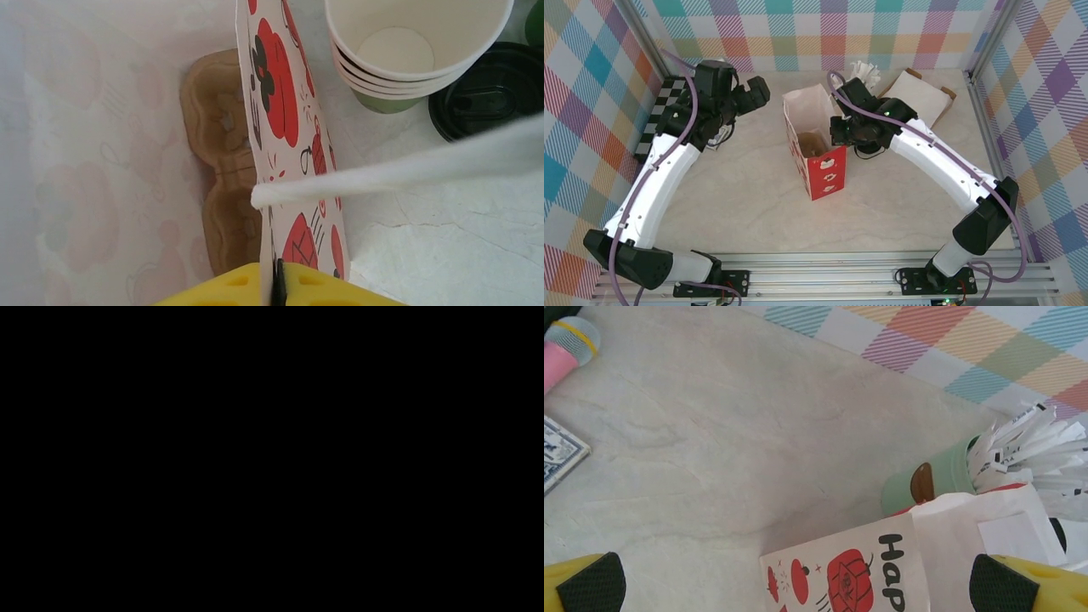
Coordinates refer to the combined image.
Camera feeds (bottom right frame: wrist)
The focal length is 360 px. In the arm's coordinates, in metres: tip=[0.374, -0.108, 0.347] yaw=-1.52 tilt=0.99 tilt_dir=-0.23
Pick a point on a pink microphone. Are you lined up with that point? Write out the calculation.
Pink microphone: at (547, 363)
Going straight down, the gripper lands at: (672, 609)
Offset right in the image ≈ -0.166 m
Offset up in the image ≈ 0.236 m
Image right, in the arm's axes = (cos(yaw), sin(yaw)) = (cos(-1.52), sin(-1.52)) = (0.051, -0.999)
Image up, in the arm's axes = (-sin(yaw), cos(yaw)) = (0.999, 0.051)
Move = offset right × image right + offset up × image up = -0.166 × (0.051, -0.999) + 0.236 × (0.999, 0.051) = (0.227, 0.178) m
New position = tip + move = (0.374, -0.108) + (0.227, 0.178) = (0.601, 0.070) m
Distance to move = √(0.227² + 0.178²) = 0.288 m
Lined up (within 0.02 m)? 0.288 ≥ 0.02, so no
